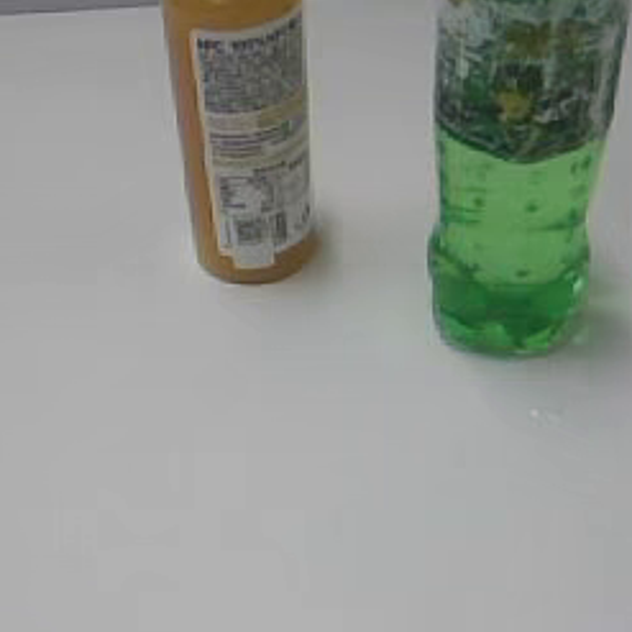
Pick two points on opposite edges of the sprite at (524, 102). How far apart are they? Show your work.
True span: about 5.6 cm
Endpoints: (434, 97), (613, 108)
Span in the image = sqrt((613 - 434)^2 + (108 - 97)^2) = 179 px
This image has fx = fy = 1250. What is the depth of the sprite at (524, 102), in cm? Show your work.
Distance from the camera = focal length * true span / span in the image = 1250 * 5.6 / 179 = 39.1 cm
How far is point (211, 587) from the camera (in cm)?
41.4
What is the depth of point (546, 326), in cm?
46.2
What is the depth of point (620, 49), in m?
0.384
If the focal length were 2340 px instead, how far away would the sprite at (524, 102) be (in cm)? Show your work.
Distance from the camera = focal length * true span / span in the image = 2340 * 5.6 / 179 = 73.2 cm
